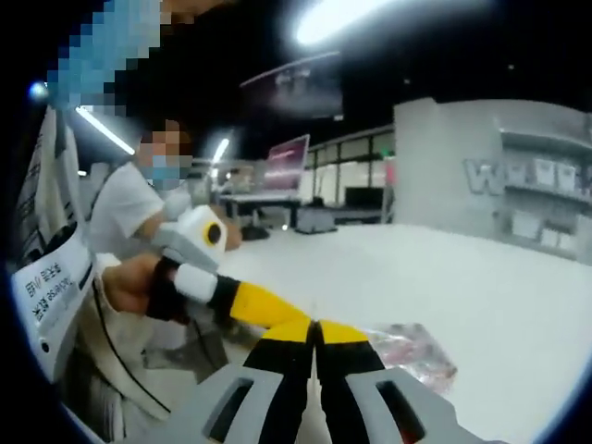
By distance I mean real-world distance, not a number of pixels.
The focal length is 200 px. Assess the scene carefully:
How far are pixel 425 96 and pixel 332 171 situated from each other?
10.216 feet

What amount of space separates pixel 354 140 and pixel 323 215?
281.1 centimetres

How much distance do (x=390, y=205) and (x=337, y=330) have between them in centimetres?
305.4

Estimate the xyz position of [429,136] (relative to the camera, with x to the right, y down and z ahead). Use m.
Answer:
(1.785, -1.370, 2.254)

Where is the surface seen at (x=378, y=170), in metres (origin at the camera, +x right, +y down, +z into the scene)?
(1.497, -1.249, 3.864)

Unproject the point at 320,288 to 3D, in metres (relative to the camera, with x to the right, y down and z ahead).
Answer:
(0.018, 0.084, 0.274)

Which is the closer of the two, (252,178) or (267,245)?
(267,245)

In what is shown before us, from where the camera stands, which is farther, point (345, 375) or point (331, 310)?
point (331, 310)

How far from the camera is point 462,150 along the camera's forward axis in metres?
1.917

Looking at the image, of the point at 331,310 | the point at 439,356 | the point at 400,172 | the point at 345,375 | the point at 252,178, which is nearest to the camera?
the point at 345,375

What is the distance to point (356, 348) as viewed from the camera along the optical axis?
74 mm

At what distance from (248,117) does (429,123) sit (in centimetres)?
272.7

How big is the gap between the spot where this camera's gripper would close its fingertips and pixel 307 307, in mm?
100

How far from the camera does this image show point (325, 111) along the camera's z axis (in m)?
0.638

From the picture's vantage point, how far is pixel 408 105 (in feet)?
7.877

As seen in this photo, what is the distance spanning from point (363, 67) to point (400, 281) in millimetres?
2972

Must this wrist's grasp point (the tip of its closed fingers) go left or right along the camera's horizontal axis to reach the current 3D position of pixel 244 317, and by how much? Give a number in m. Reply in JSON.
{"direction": "left", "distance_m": 0.057}

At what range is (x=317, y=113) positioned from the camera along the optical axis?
65.5cm

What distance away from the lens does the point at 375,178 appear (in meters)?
3.953

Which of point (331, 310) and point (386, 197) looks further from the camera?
point (386, 197)

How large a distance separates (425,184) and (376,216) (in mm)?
899

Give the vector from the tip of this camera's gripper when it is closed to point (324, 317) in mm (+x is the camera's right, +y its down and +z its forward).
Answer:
(6, 41, 72)

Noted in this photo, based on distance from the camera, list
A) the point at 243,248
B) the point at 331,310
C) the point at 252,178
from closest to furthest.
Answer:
the point at 331,310
the point at 243,248
the point at 252,178

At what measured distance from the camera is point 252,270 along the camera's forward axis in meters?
0.321

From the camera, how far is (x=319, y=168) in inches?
207.27

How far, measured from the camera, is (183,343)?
0.129 meters

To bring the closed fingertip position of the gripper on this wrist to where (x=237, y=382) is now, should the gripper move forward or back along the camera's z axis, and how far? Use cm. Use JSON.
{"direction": "back", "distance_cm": 8.1}
